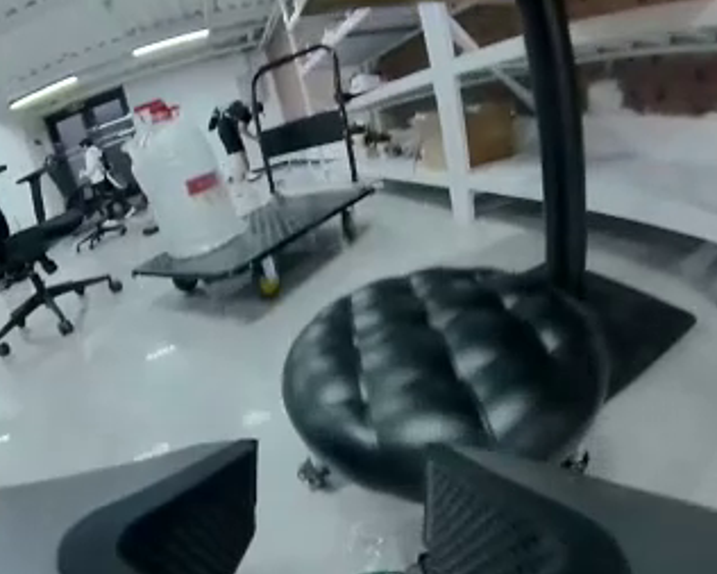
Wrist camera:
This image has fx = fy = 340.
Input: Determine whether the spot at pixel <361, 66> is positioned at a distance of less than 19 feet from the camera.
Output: Yes
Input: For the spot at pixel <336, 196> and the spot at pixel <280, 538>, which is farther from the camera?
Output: The spot at pixel <336, 196>
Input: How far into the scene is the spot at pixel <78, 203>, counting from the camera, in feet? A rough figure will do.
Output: 10 feet
